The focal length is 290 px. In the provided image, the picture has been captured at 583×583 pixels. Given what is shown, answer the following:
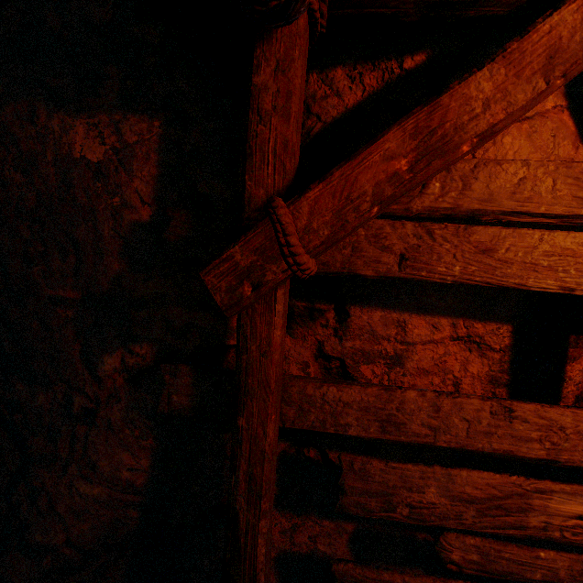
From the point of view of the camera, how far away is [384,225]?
3.99 ft

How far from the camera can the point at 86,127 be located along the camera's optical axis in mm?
1470

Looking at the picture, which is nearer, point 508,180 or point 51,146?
point 508,180

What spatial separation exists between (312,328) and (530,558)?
1.31m

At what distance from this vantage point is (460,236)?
46.8 inches

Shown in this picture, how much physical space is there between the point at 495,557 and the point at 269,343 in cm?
131

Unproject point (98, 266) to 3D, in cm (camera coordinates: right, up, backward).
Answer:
(-105, 14, -160)

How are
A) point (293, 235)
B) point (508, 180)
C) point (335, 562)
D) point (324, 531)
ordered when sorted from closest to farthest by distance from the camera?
point (293, 235)
point (508, 180)
point (335, 562)
point (324, 531)

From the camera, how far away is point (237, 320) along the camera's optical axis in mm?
1117

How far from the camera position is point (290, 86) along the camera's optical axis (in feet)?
3.42

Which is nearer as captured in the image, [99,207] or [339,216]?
[339,216]

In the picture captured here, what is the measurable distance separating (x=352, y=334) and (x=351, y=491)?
0.72m

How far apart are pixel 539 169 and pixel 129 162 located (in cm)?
183

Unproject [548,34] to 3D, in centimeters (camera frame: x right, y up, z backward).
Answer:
(73, 73, -83)

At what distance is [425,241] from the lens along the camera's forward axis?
3.94 feet

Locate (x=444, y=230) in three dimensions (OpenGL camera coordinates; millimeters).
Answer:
(622, 248, -1194)

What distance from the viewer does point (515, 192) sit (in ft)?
3.82

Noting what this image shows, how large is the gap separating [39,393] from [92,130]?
1476mm

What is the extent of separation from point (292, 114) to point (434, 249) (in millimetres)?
756

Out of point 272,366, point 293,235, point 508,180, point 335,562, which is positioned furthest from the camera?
point 335,562

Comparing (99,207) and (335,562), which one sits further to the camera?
(99,207)

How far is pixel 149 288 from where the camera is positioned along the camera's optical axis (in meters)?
1.56

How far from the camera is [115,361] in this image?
5.15 ft
